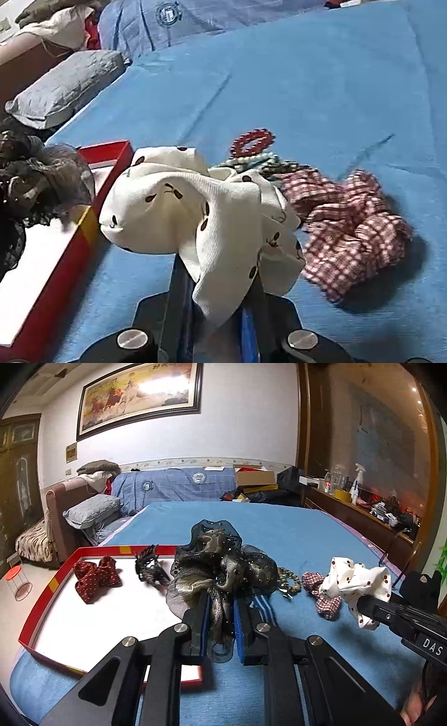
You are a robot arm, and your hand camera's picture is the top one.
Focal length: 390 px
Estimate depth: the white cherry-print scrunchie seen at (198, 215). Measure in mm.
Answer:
I'd estimate 112 mm.
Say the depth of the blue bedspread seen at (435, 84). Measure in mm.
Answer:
Maybe 353 mm.
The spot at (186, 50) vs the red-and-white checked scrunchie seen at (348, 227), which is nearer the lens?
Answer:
The red-and-white checked scrunchie seen at (348, 227) sits closer.
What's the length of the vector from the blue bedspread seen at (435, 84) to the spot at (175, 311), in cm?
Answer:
They're about 37.8 cm apart.
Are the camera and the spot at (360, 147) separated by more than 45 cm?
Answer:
nope
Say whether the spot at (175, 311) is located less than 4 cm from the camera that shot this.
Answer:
nope
